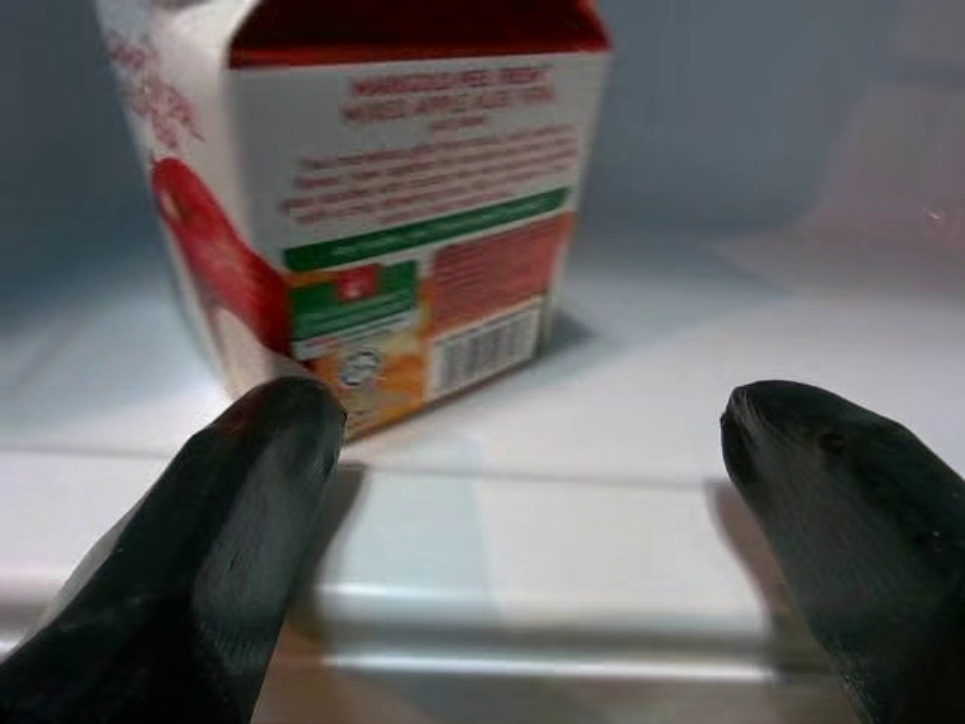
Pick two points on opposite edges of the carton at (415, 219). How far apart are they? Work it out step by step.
True span ≈ 8.3 cm
Edge pixels: (162, 219), (572, 219)
Span in pixels = 572 - 162 = 410 px
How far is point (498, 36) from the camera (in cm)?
9.7
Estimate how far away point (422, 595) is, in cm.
9.6
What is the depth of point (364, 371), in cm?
11.6
